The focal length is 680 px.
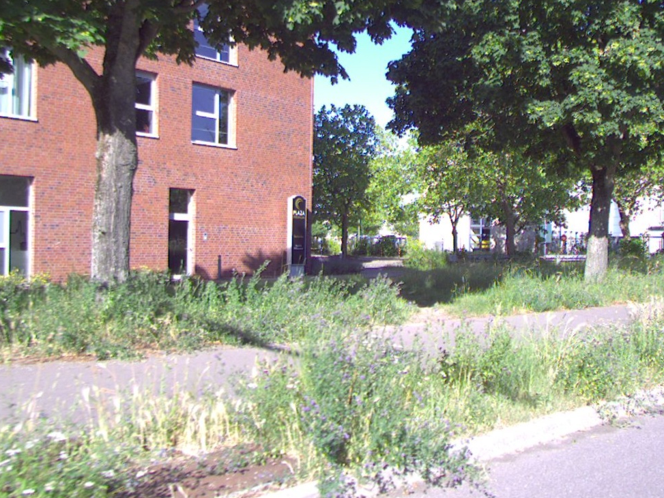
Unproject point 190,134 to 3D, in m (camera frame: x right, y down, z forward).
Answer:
(-5.01, -3.94, 23.96)

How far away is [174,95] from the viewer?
2344 centimetres

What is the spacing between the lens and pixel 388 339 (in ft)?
26.6

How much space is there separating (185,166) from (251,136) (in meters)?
3.23

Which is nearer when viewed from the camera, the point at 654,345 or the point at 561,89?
the point at 654,345

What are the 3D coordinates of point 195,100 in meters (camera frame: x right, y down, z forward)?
(-5.69, -5.95, 28.10)

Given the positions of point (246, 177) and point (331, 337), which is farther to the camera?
point (246, 177)

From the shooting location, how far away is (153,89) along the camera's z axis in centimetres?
2308

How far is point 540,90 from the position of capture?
51.7ft

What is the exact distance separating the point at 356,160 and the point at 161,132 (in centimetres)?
2196

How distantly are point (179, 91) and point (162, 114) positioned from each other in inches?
41.1

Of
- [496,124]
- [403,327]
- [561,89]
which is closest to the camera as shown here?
[403,327]

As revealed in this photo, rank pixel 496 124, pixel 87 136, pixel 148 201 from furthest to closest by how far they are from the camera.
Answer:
1. pixel 148 201
2. pixel 87 136
3. pixel 496 124

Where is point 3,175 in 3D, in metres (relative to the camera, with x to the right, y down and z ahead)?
(-10.19, -2.19, 20.97)

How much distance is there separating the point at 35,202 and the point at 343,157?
89.2 feet

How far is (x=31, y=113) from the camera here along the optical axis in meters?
20.1

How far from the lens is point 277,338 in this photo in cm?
772

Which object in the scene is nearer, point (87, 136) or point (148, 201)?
point (87, 136)

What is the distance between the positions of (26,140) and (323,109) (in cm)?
2674

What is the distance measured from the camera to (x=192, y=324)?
736cm

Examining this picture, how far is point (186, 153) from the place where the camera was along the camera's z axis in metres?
23.8

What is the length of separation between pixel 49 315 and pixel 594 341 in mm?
5587

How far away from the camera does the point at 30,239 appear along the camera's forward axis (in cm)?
2022
